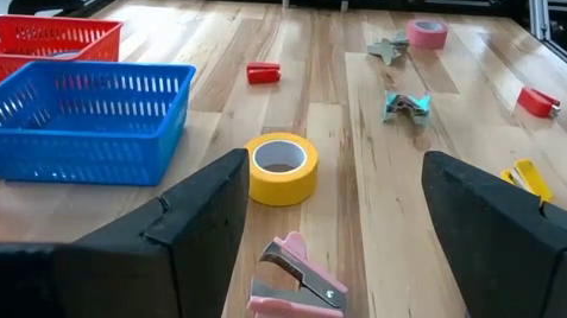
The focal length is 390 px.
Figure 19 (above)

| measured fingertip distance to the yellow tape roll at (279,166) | 0.215m. |
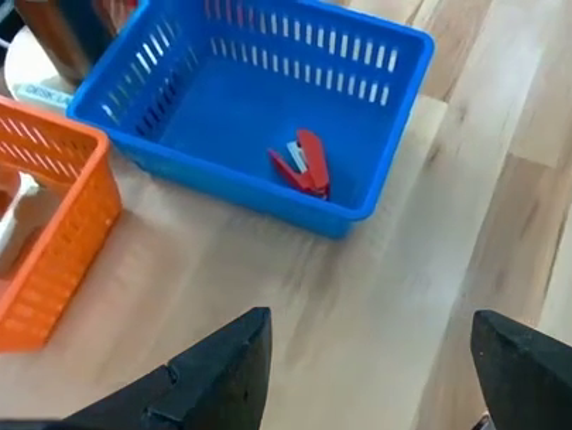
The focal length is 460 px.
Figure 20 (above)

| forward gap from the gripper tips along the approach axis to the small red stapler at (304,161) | 0.165m. |
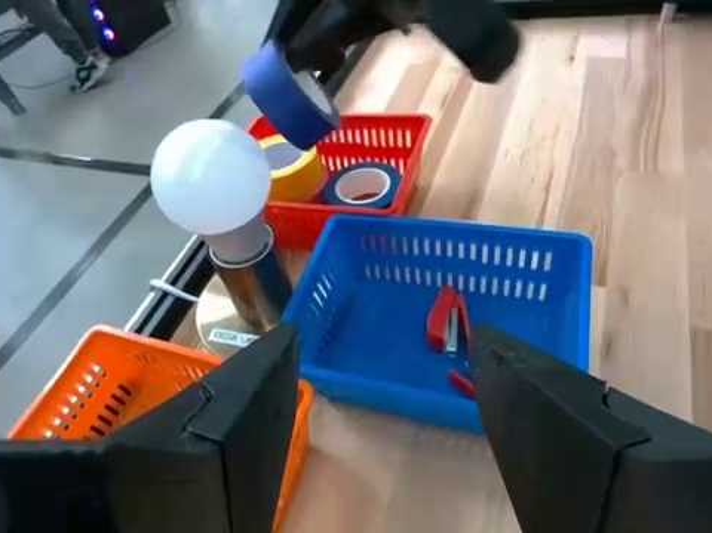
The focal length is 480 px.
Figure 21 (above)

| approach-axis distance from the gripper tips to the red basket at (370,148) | 0.312m. |
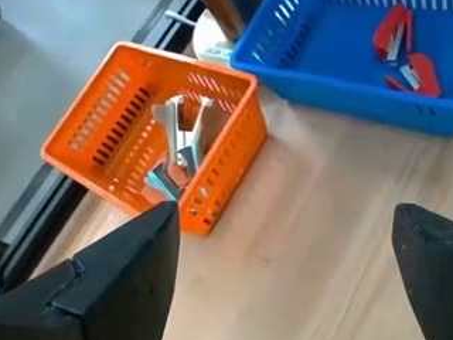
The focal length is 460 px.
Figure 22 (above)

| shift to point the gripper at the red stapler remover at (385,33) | Right 0.083m / up 0.026m. |
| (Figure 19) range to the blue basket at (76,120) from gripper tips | 0.351m. |
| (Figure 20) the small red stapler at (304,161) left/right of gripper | Left. |
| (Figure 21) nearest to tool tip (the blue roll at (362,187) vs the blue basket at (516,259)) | The blue basket. |
